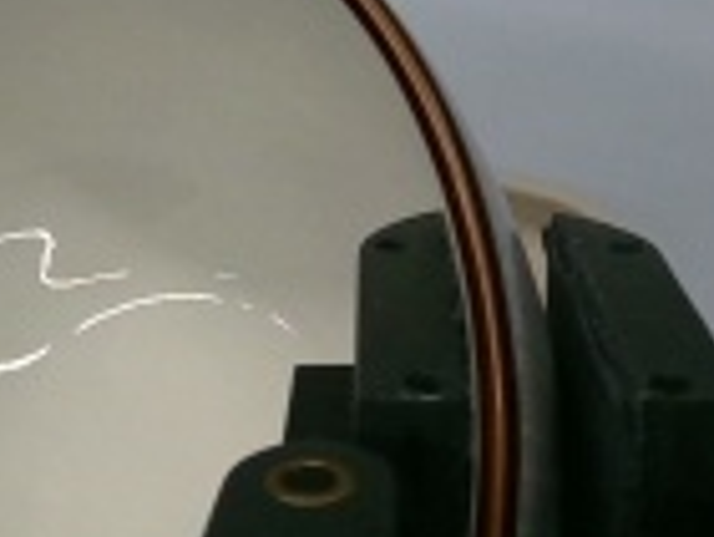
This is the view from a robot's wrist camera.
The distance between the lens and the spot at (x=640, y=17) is 26.5 cm.
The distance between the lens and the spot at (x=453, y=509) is 7.7 cm.
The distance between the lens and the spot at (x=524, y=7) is 27.8 cm.
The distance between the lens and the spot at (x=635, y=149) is 24.7 cm.
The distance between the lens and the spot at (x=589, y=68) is 26.2 cm.
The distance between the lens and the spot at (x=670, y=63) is 25.7 cm.
